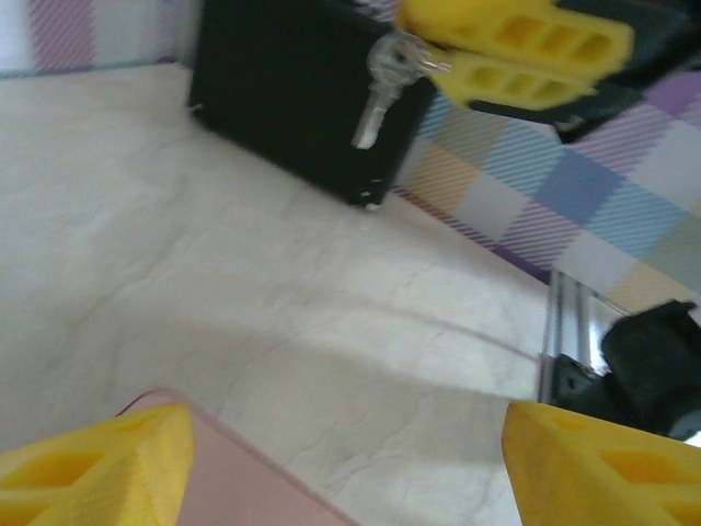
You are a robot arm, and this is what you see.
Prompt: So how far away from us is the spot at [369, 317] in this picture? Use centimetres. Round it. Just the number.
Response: 43

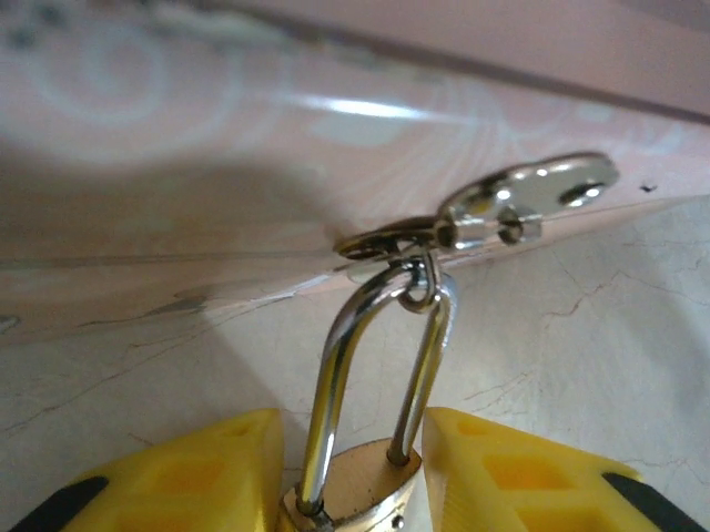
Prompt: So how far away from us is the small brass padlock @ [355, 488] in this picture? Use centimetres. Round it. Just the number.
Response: 9

